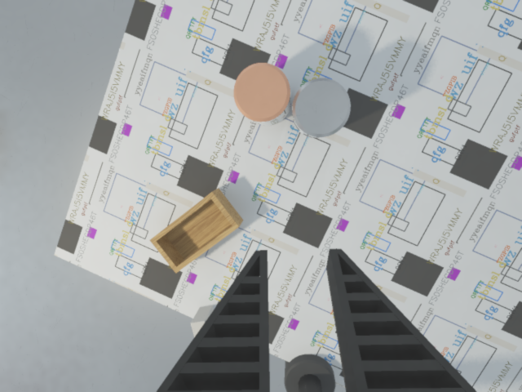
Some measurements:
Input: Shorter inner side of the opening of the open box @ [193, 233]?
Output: ~5.4 cm
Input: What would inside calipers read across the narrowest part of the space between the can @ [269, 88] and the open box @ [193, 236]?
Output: ~12.6 cm
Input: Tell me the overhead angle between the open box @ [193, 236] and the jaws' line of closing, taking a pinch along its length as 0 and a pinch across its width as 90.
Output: ~36 degrees
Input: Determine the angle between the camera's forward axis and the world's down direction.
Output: ~11 degrees
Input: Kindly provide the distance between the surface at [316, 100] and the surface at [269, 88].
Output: ~6.2 cm
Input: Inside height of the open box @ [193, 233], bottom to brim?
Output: ~3.9 cm
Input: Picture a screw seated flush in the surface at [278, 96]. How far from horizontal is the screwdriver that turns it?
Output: ~90 degrees
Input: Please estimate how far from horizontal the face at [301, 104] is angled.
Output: ~0 degrees
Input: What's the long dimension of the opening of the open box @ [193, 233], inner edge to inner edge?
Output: ~11.8 cm
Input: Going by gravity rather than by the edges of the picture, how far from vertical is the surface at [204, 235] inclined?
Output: ~90 degrees
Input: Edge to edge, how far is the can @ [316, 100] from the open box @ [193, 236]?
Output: ~16.3 cm
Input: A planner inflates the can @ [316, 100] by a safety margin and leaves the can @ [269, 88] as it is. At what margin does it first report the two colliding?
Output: ~0.5 cm
